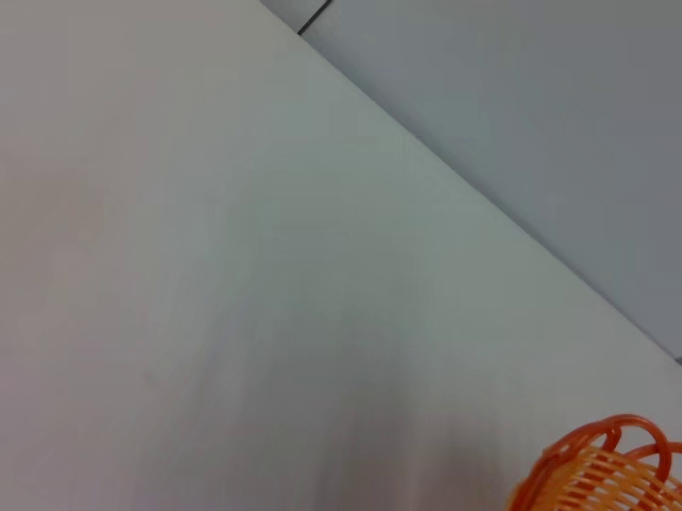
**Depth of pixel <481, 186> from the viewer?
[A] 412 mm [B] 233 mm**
A

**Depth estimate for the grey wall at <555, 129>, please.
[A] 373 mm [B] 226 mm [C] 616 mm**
A

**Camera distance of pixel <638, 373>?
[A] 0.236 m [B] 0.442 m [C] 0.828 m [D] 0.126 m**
B

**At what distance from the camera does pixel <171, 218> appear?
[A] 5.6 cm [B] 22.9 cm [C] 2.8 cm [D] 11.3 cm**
B

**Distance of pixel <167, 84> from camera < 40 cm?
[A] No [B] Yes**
B

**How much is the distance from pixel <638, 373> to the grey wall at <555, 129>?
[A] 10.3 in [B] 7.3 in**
B

